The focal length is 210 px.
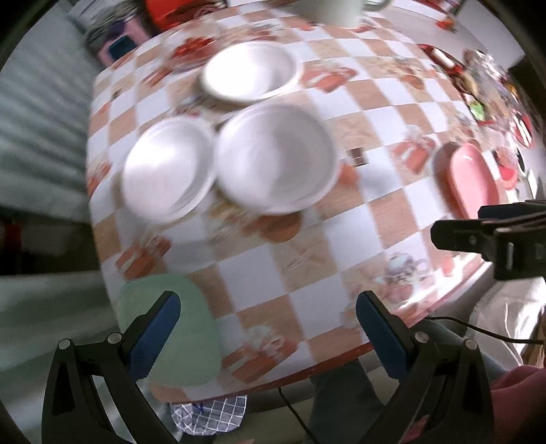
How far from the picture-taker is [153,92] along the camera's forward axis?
10.27 inches

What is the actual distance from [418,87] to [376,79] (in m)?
0.096

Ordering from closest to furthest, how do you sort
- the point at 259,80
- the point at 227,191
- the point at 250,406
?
the point at 227,191 → the point at 259,80 → the point at 250,406

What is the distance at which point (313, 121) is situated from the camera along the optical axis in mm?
218

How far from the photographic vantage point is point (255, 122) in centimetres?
23.0

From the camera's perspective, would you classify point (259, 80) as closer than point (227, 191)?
No

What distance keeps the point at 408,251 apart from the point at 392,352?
20.7cm

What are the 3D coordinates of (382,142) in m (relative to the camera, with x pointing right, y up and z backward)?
(0.155, 0.121, -0.234)

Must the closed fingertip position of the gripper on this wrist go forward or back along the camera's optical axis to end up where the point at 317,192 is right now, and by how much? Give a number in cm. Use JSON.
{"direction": "forward", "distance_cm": 6.5}

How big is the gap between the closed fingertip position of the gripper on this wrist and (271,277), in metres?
0.102

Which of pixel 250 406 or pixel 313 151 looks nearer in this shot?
pixel 313 151

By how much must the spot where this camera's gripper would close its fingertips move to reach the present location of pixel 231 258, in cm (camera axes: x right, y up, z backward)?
(-4.1, 0.6, -10.5)

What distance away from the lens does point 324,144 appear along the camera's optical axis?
220 mm

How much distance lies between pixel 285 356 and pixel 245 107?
32.5 cm

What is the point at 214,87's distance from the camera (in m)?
0.229

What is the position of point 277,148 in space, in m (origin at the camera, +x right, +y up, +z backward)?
(0.012, 0.101, -0.242)

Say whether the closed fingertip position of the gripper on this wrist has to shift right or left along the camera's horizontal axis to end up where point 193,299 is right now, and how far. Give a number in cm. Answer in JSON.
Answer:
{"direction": "left", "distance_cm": 8.5}

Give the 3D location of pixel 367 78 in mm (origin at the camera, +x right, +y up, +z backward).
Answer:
(160, 247, -243)

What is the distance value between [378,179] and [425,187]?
8.0 centimetres

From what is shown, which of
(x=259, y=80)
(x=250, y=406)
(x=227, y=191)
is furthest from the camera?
(x=250, y=406)

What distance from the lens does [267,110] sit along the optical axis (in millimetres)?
222

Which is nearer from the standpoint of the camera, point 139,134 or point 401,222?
point 401,222

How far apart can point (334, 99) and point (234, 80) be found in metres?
0.147

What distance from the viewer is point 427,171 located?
0.747ft

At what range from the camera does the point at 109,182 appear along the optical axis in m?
0.251

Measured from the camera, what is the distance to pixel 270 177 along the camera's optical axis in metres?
0.239

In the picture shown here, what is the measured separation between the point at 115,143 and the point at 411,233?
0.457 meters
